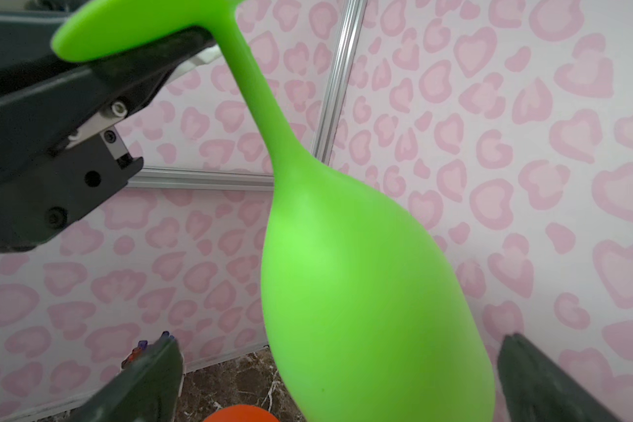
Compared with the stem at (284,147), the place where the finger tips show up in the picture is lower.
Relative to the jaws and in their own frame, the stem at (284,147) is 0.015 m left, 0.047 m up and 0.031 m forward.
